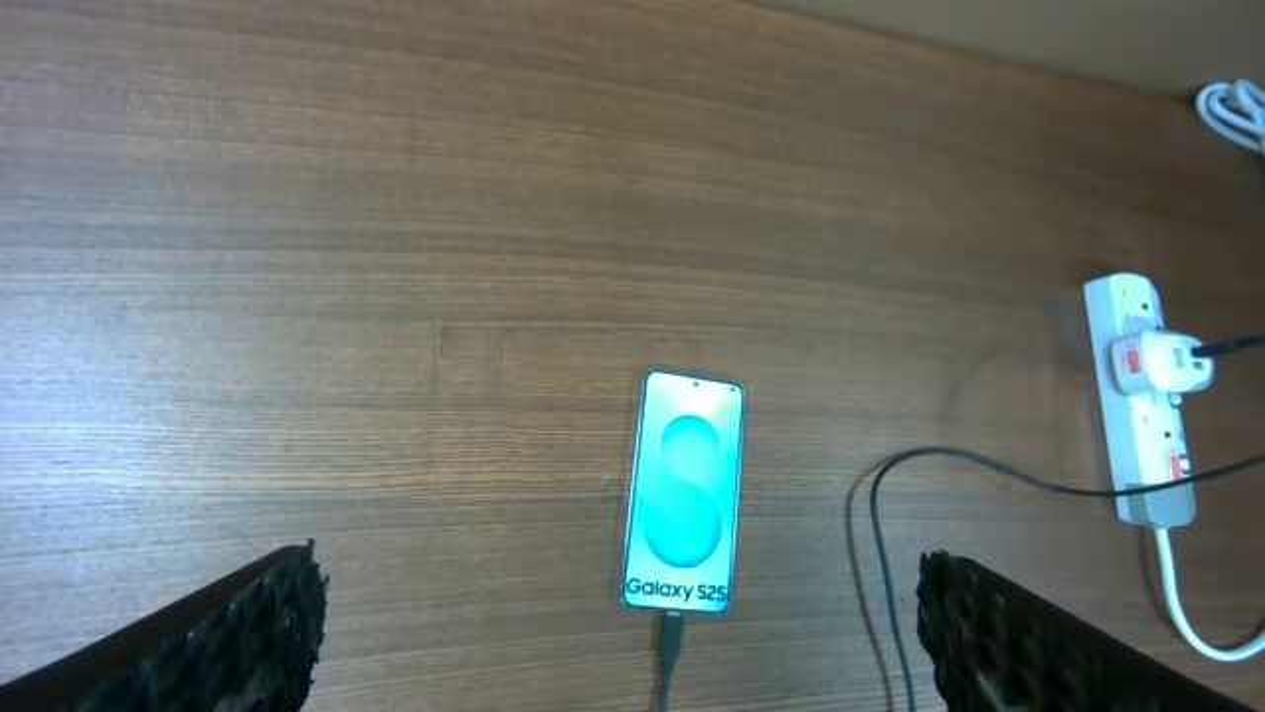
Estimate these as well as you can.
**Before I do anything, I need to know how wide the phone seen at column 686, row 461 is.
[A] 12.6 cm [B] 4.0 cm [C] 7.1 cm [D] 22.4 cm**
[C] 7.1 cm

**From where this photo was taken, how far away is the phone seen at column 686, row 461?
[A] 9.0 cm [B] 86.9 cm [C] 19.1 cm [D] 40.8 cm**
[D] 40.8 cm

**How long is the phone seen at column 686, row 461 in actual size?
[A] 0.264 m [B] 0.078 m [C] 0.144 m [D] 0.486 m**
[C] 0.144 m

